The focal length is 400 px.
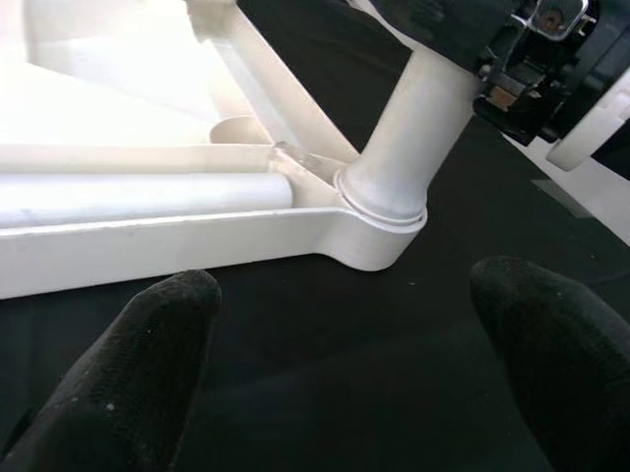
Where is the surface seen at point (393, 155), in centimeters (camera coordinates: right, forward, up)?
(3.7, 20.5, 4.1)

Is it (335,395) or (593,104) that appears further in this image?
(335,395)

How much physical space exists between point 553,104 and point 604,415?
10.6cm

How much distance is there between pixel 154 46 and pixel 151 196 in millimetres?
185

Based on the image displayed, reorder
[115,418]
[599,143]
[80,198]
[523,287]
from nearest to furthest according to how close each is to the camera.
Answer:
1. [115,418]
2. [523,287]
3. [599,143]
4. [80,198]

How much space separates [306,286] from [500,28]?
0.151m

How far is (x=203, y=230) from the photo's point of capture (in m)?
0.180

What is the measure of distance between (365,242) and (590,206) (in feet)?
1.051

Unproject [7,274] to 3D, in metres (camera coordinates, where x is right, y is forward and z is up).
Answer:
(-0.119, 0.151, -0.015)

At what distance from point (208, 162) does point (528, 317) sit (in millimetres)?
175

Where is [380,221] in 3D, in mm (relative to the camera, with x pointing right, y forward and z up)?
(33, 220, 8)

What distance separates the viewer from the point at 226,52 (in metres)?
0.371

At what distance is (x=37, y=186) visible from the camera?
0.159m

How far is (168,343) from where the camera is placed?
72mm

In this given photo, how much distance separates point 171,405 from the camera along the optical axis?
0.068 m

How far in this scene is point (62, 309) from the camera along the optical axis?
16.9 centimetres

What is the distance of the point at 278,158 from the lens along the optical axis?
23.0cm

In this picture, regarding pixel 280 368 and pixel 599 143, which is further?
pixel 280 368

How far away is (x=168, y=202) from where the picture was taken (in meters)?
0.181

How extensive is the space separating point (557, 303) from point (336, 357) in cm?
14.0

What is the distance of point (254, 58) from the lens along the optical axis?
35.2 cm

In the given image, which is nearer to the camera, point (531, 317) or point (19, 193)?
point (531, 317)

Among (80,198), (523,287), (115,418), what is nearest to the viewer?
(115,418)
